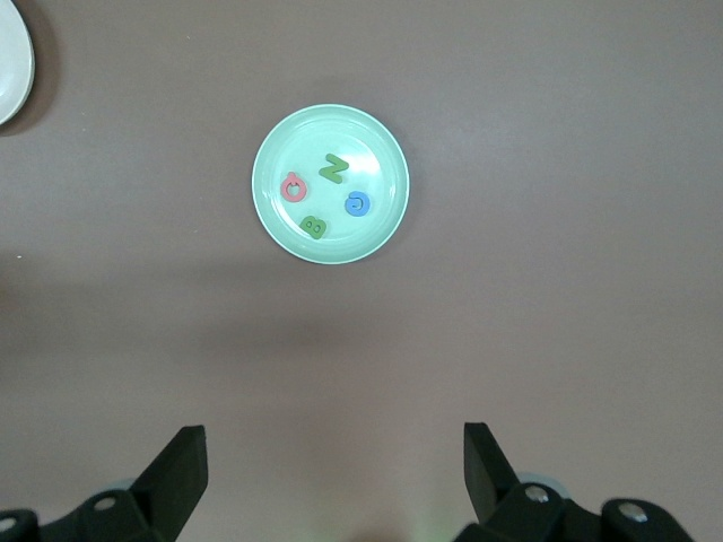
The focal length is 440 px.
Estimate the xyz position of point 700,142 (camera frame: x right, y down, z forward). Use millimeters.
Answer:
(428, -165, 551)

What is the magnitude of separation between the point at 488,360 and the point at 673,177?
338 mm

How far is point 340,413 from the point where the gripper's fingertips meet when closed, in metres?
0.488

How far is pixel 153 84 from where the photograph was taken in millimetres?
556

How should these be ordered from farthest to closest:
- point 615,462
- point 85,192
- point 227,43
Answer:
1. point 615,462
2. point 85,192
3. point 227,43

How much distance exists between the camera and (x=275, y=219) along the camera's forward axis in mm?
566

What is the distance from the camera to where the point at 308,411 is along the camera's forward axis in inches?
24.80

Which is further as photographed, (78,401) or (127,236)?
(78,401)

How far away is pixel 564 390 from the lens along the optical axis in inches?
24.23

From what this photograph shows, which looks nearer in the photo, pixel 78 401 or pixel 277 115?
pixel 277 115

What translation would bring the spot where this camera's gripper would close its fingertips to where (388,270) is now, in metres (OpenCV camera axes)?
(0.043, -0.063, 0.428)

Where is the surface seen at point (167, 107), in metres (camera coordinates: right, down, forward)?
(-0.254, -0.214, 0.561)

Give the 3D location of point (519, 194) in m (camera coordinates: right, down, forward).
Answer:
(0.202, -0.102, 0.570)

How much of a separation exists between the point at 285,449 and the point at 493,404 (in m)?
0.309

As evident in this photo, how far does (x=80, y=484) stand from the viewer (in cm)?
65.7

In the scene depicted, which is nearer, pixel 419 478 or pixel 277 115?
pixel 277 115

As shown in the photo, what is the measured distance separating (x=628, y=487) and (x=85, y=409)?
809mm

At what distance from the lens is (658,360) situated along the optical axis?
1.982 feet

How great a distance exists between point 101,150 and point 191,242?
16.6 centimetres

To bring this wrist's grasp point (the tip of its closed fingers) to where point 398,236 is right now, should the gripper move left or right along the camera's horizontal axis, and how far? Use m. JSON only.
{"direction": "right", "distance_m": 0.056}

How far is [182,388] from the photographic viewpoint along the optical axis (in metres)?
0.628

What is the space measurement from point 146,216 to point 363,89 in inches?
13.12

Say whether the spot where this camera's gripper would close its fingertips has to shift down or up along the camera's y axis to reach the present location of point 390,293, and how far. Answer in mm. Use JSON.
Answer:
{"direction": "up", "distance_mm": 32}

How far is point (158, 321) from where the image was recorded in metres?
0.612

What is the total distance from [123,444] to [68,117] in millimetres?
466

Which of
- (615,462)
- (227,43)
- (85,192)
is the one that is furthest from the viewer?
(615,462)

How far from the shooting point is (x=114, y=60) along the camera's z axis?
552 mm
